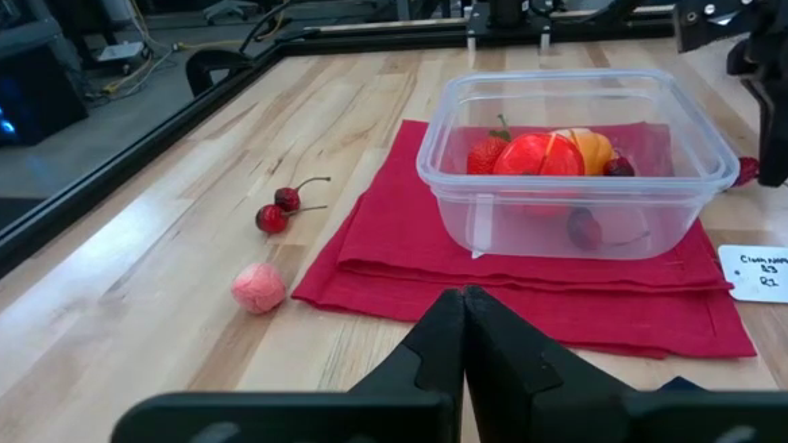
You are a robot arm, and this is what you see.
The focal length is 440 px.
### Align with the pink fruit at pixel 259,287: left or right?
left

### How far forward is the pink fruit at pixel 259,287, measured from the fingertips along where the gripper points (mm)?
141

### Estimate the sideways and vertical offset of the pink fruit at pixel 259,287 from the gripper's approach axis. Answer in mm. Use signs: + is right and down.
-107, 68

